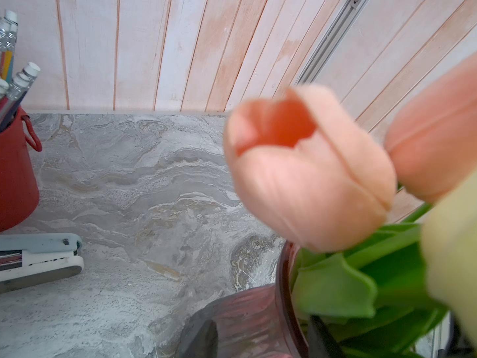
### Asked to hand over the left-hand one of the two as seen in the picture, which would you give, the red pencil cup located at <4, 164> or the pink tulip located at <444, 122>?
the red pencil cup

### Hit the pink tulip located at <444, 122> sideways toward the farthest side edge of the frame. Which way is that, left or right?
left

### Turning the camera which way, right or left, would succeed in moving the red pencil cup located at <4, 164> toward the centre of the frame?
left

